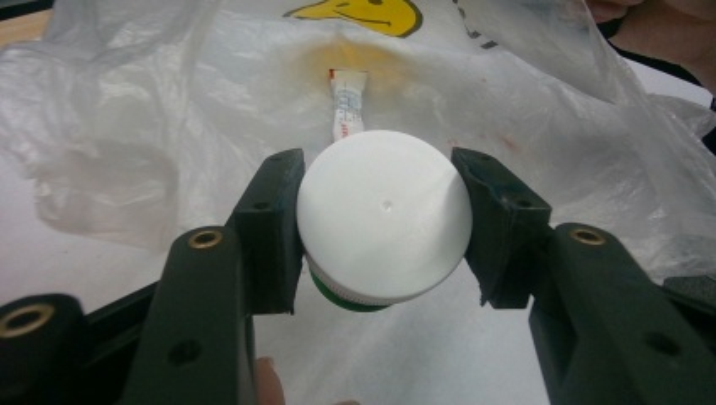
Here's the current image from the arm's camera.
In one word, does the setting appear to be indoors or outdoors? Indoors
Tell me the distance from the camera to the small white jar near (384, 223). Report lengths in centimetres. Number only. 9.2
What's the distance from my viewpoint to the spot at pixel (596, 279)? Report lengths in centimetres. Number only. 6.1
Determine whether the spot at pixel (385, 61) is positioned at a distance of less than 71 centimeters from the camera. yes
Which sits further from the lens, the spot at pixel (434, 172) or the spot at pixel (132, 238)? spot at pixel (132, 238)
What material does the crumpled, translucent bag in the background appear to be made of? Thin plastic
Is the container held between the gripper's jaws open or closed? Closed
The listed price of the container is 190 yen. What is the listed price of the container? 190 yen
